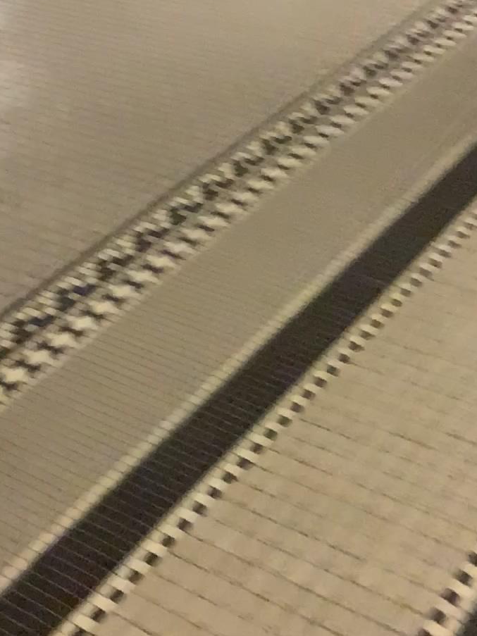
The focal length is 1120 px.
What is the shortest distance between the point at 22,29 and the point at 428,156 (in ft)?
5.03

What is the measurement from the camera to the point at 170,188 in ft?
8.64

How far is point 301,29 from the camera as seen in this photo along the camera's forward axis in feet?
11.1

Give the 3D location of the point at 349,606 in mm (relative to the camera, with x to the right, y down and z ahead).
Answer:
(157, 407, 1594)

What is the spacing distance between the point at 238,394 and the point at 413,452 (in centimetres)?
34

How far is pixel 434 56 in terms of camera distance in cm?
313

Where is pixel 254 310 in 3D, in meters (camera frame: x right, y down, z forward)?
(0.03, -0.02, 2.20)

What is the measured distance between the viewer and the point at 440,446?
6.08 feet

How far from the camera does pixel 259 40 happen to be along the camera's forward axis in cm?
333

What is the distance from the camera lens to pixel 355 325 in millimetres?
2140

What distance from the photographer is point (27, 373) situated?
2106mm

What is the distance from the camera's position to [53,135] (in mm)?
2916

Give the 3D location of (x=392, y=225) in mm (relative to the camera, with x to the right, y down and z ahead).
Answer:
(331, -200, 2409)

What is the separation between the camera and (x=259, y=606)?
5.30ft
